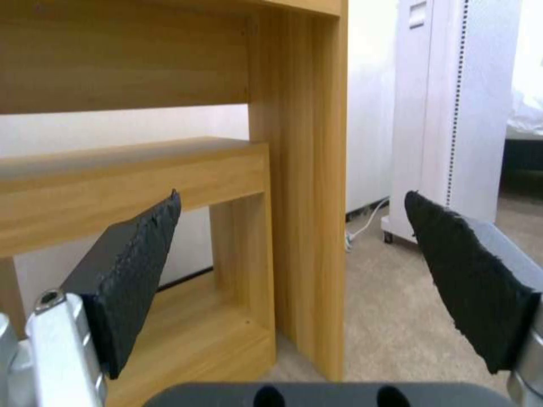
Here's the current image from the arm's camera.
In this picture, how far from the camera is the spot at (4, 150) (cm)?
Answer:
74.6 centimeters.
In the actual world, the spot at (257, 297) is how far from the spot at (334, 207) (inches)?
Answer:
12.1 inches.
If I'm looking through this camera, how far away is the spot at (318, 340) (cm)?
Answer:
72.7 centimeters.
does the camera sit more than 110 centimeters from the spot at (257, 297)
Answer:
Nope.
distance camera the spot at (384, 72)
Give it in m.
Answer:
1.715 meters.
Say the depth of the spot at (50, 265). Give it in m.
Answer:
0.838 meters.
